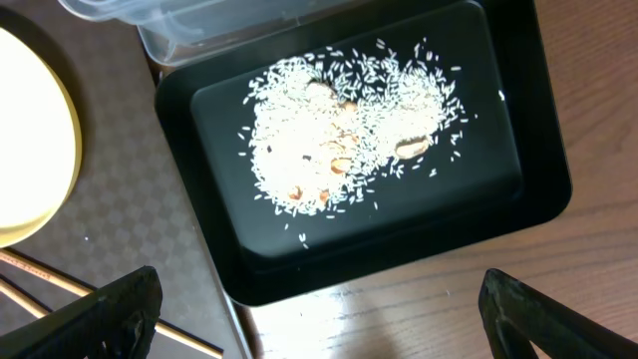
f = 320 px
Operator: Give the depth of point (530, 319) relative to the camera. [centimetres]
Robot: 7 centimetres
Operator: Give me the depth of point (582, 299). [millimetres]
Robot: 290 millimetres
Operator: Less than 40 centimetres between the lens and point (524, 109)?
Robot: Yes
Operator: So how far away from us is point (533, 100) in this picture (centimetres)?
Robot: 24 centimetres
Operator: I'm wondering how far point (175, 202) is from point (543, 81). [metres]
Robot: 0.30 metres
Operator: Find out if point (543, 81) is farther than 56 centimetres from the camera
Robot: No
